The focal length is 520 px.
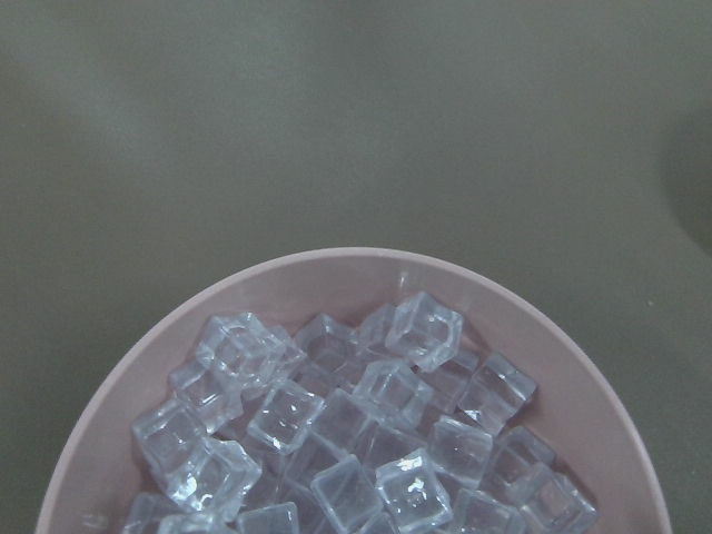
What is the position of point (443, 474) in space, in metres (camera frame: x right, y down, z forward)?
(0.034, 0.081, 0.206)

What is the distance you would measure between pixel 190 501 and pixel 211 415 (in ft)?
0.101

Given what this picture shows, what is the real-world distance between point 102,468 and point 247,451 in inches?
2.06

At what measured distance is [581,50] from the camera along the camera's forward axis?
368mm

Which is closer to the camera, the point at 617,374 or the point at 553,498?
the point at 553,498

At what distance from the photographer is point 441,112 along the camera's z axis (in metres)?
0.339

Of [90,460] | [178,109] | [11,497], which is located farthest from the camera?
[178,109]

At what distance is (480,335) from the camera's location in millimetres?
219

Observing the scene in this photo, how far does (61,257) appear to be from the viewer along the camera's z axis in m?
0.286

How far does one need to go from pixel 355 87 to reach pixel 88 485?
0.889 ft

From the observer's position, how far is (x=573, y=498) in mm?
200

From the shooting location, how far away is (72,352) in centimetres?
26.9

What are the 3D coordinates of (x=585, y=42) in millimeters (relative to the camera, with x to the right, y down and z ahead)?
(164, -163, 371)

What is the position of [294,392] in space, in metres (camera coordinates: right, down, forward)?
(-0.026, 0.051, 0.217)

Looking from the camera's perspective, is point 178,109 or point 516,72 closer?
point 178,109

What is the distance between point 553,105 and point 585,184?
61 millimetres

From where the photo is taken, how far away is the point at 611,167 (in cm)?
33.6

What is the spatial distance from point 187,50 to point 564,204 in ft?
0.862

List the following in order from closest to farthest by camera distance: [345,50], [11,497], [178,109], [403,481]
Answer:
[403,481], [11,497], [178,109], [345,50]

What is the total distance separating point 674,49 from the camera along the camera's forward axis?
37.6 cm

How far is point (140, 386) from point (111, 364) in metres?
0.103

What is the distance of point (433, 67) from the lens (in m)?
0.351

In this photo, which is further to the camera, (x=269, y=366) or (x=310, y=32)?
(x=310, y=32)
